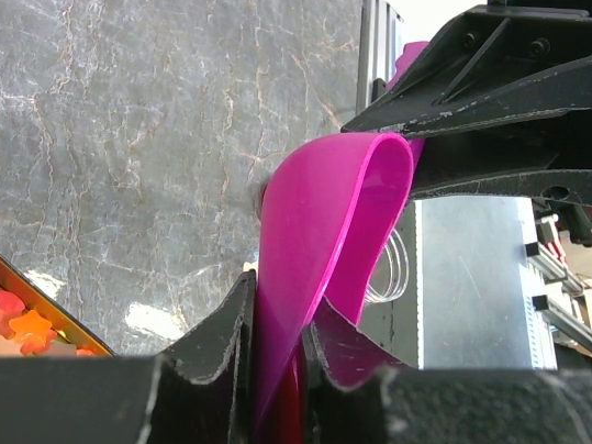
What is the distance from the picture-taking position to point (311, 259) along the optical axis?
111 millimetres

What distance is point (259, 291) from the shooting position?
0.12 meters

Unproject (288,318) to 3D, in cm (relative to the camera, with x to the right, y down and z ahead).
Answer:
(-0.2, 2.4, 10.6)

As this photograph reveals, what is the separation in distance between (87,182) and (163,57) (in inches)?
5.74

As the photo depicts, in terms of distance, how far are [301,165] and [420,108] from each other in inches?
2.38

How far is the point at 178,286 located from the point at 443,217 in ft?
1.53

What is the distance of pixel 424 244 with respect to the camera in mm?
603

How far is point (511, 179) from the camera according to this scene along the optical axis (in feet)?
0.58

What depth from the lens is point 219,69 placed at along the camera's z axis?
0.42 metres

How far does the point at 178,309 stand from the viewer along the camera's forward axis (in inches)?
12.71

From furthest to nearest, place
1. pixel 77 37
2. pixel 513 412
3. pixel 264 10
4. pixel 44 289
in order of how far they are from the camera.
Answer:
pixel 264 10, pixel 77 37, pixel 44 289, pixel 513 412

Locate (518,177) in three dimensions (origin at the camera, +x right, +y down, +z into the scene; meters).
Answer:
(0.090, -0.018, 0.175)

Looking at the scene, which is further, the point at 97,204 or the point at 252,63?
the point at 252,63

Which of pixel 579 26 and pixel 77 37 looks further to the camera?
pixel 77 37

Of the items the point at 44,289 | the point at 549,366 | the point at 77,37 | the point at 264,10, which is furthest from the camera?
the point at 549,366

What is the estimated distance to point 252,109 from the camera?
0.44 metres

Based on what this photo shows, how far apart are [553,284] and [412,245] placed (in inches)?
20.45

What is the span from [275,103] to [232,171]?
114mm

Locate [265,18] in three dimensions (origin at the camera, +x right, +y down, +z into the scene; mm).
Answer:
(-36, -238, 502)

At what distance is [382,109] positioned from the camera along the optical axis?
179 mm

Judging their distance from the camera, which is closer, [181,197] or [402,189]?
[402,189]

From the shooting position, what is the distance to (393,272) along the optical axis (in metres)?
0.53

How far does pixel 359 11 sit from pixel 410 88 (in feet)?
1.84
